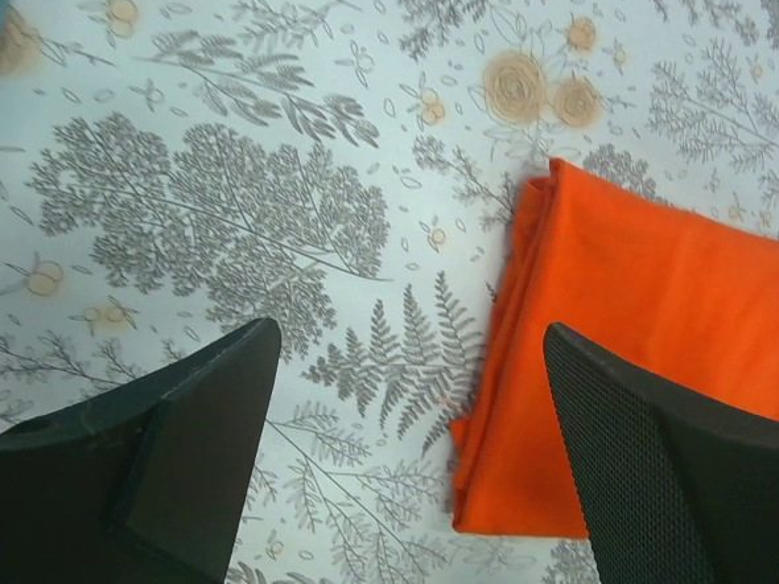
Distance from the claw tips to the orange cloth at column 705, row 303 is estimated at 243 millimeters.
